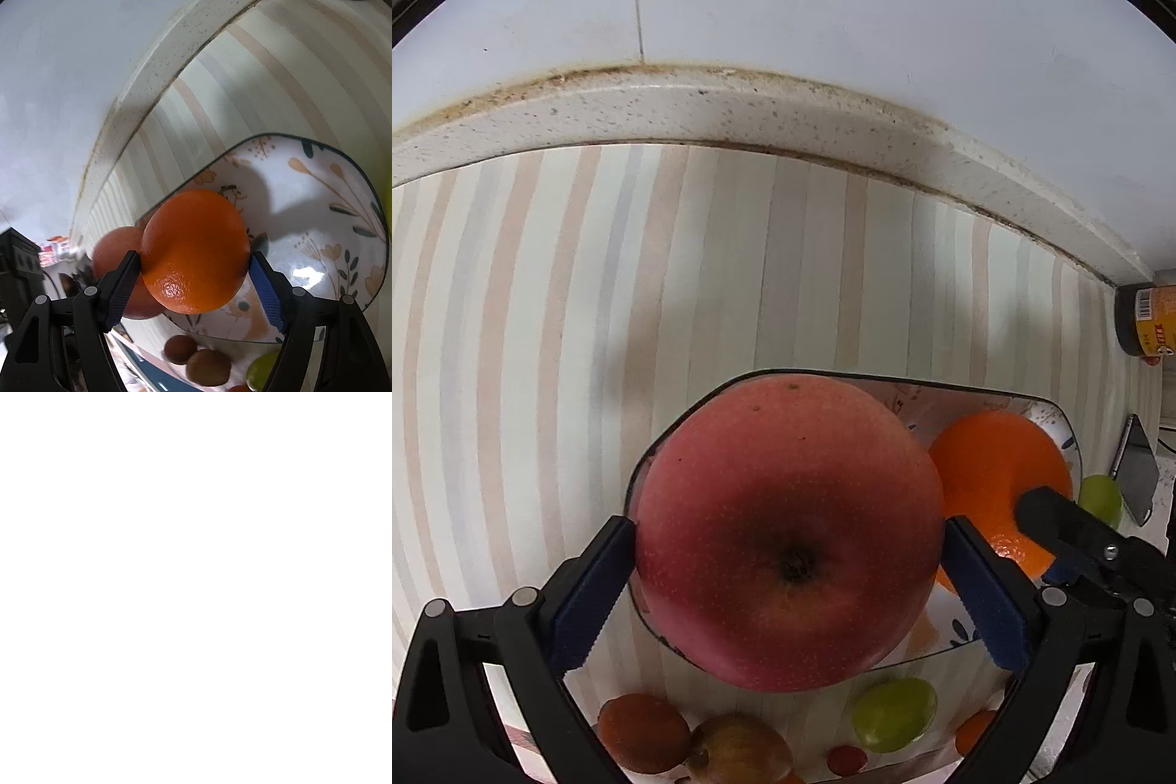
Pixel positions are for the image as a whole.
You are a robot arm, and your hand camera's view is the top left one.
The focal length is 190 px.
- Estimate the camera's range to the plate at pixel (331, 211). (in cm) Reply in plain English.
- The plate at pixel (331, 211) is at a depth of 9.7 centimeters.
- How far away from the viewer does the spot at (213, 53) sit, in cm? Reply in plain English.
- The range from the camera to the spot at (213, 53) is 13.7 centimeters.
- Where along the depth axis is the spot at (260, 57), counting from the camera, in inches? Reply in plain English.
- Along the camera's viewing axis, the spot at (260, 57) is 4.4 inches out.
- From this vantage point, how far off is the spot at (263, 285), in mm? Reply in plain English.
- Along the camera's viewing axis, the spot at (263, 285) is 83 millimeters out.
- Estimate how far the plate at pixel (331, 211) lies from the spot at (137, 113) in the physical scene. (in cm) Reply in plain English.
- The direct distance between the spot at (137, 113) and the plate at pixel (331, 211) works out to 20.2 centimeters.
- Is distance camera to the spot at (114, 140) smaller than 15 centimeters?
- no
